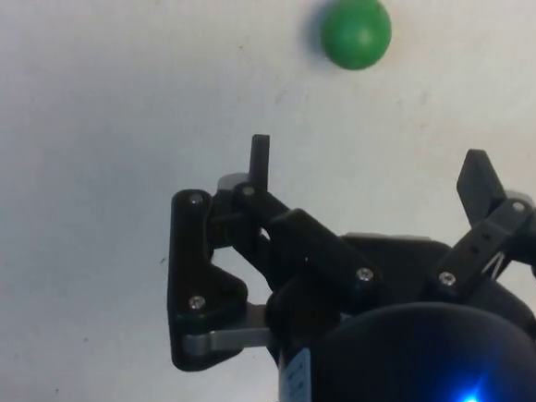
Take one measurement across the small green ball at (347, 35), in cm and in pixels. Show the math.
Real size ~ 4.3 cm
Endpoints: (318, 35), (391, 35)
Size in the image = 391 - 318 = 73 px
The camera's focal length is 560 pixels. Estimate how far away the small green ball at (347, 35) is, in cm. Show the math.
Distance from the camera = focal length * real size / size in the image = 560 * 4.3 / 73 = 33.0 cm
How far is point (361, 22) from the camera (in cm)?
32.1
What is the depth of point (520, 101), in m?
0.399
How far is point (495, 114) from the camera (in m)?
0.405
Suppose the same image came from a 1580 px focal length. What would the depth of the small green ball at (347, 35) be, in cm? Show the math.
Distance from the camera = focal length * real size / size in the image = 1580 * 4.3 / 73 = 93.1 cm
